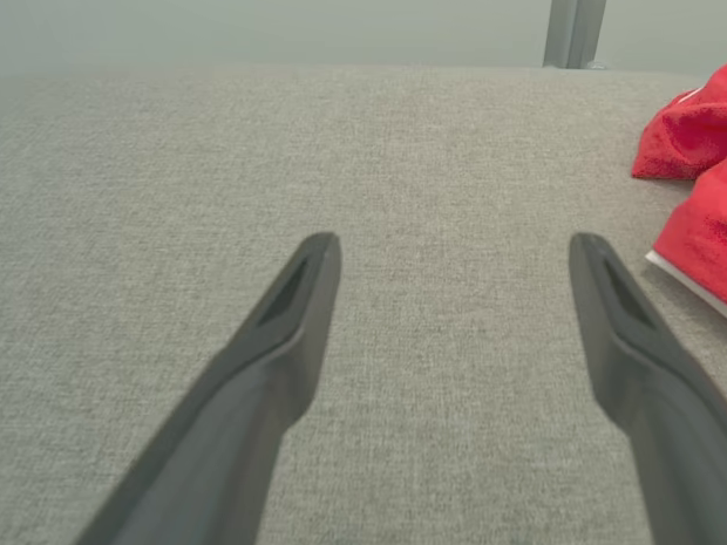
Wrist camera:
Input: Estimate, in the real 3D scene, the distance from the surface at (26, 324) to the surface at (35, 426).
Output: 4.7 cm
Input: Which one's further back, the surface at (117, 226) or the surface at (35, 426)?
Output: the surface at (117, 226)
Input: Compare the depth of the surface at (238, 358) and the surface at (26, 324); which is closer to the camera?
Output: the surface at (238, 358)
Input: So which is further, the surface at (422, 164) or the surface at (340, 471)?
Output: the surface at (422, 164)
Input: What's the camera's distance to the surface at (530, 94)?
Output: 35.4 cm
